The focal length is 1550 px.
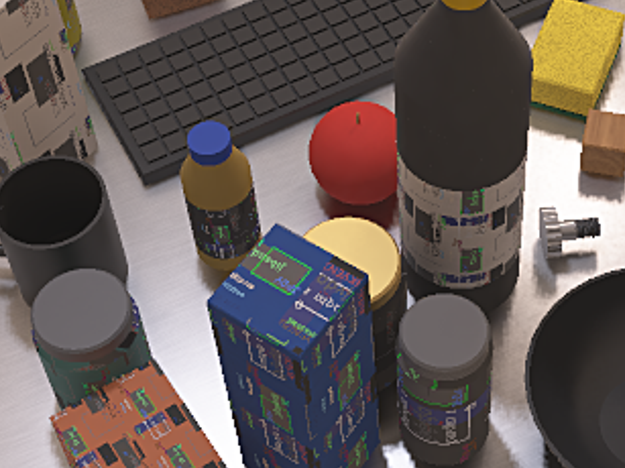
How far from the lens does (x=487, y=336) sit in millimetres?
972

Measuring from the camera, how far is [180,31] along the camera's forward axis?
1.297 m

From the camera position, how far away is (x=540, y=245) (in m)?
1.165

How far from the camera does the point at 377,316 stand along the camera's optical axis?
3.347 ft

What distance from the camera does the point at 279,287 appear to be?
2.971ft

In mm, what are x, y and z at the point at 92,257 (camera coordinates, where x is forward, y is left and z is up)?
(1107, 155, -16)

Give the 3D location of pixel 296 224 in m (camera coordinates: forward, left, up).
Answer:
(1.191, 0.012, 0.007)

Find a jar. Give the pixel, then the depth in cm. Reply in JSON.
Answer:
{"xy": [444, 379], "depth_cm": 96.9}

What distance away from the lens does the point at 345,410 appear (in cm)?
98.5

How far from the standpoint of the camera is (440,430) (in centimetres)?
101.9

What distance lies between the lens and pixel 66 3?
126.3 centimetres
